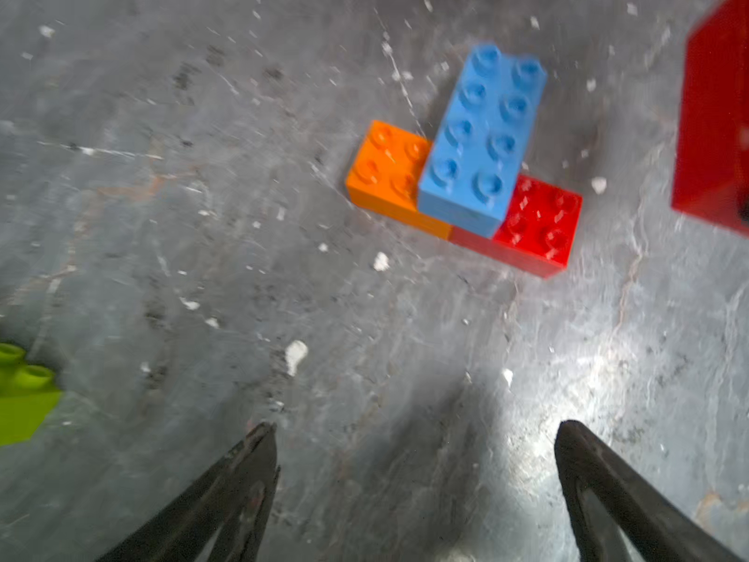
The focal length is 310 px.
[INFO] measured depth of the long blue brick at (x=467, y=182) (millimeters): 113
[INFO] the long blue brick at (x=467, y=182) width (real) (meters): 0.032
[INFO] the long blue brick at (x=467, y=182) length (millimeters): 67
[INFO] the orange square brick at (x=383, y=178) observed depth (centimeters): 13.3
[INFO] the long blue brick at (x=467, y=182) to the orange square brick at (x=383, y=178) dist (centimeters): 3.9
